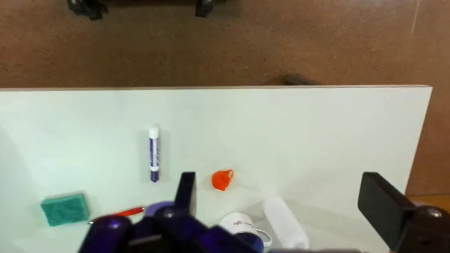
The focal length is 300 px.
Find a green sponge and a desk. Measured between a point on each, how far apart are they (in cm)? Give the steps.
Green sponge: at (65, 210), depth ≈ 64.2 cm
Desk: at (304, 127), depth ≈ 67.2 cm
Gap in the image plane ≈ 54.5 cm
Depth gap = 67.2 - 64.2 = 3.0 cm
Straight-line distance = √(gap in the image plane² + depth gap²) = √(54.5² + 3.0²) = 54.6 cm
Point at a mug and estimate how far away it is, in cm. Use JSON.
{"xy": [238, 223], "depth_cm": 67.9}
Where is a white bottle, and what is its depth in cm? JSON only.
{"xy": [285, 223], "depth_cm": 61.2}
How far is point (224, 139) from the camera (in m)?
0.654
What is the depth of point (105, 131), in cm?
61.3
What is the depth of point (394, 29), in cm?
142.0
